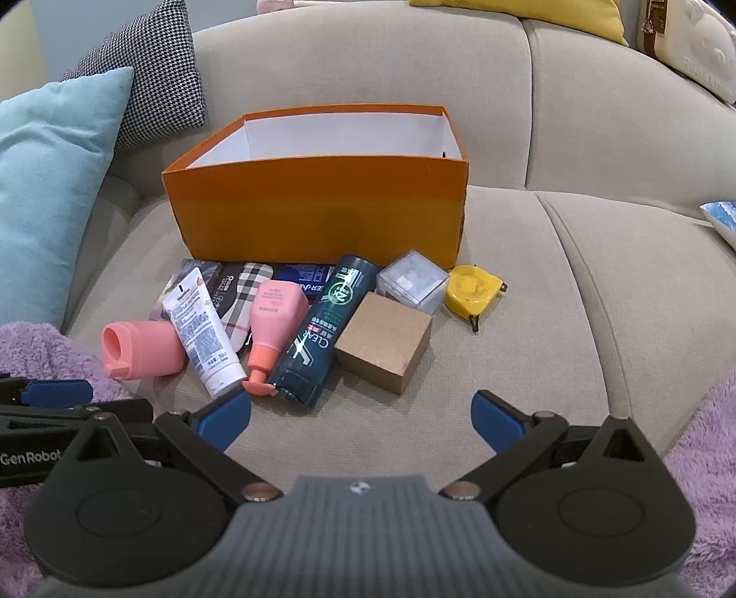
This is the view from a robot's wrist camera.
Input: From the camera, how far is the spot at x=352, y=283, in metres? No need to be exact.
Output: Estimated at 0.29 metres.
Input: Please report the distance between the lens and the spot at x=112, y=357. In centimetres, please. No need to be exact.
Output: 24 centimetres from the camera.
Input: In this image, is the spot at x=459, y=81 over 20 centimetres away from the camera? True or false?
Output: True.
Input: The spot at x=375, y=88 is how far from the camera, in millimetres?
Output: Close to 414 millimetres.
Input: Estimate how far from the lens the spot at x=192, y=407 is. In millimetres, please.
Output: Roughly 281 millimetres from the viewpoint.
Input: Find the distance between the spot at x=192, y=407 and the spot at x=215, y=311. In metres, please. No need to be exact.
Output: I get 0.09 metres.
